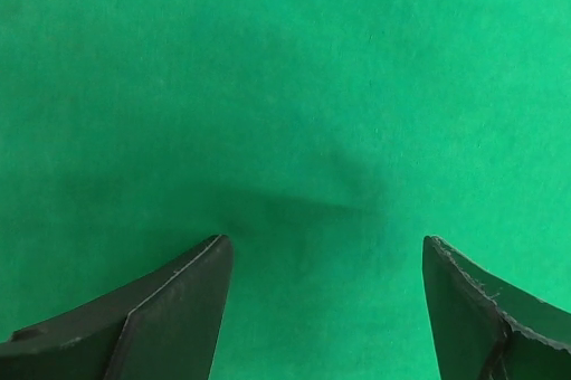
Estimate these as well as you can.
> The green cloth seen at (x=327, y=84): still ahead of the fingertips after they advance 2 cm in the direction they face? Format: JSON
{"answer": true}
